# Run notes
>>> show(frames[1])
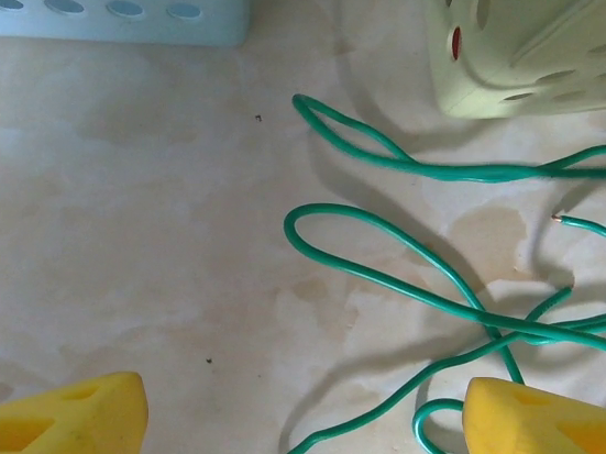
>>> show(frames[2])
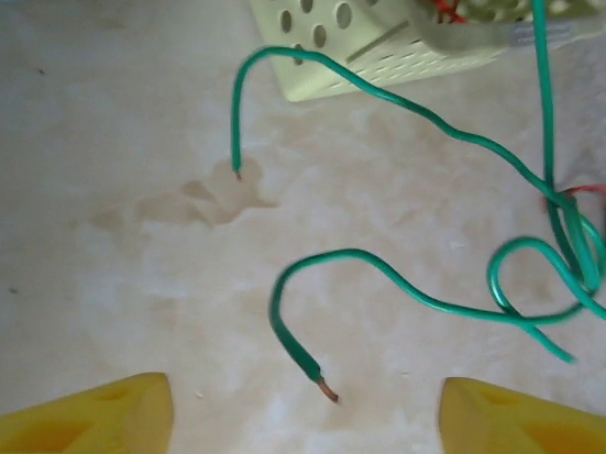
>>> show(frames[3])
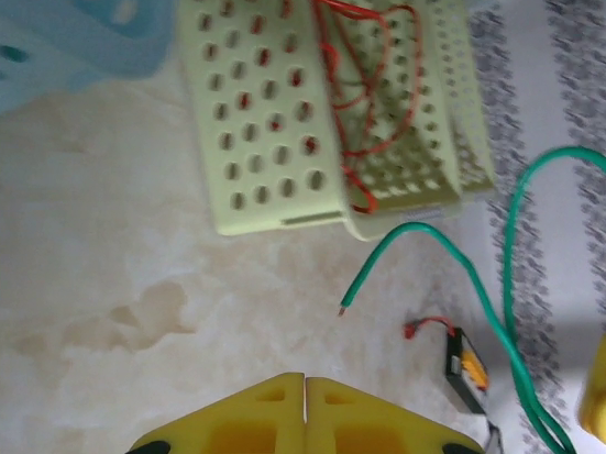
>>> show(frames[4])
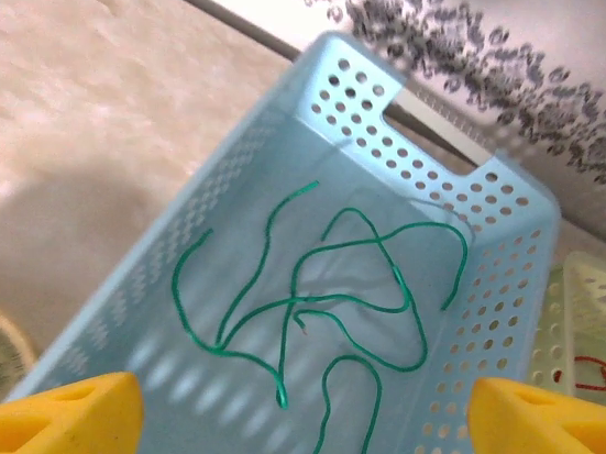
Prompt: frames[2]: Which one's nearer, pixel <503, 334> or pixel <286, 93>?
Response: Pixel <286, 93>

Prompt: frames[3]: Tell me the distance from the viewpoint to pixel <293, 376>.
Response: 8.8 centimeters

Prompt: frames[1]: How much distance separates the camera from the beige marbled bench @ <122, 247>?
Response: 12.7 centimeters

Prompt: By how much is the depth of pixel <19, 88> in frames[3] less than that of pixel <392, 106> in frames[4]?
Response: 22.6 centimeters

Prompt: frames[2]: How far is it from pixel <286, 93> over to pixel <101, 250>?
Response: 11.0 centimeters

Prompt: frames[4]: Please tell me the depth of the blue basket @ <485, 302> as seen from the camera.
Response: 30.4 centimeters

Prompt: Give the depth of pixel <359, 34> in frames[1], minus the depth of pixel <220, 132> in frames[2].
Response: -4.9 centimeters

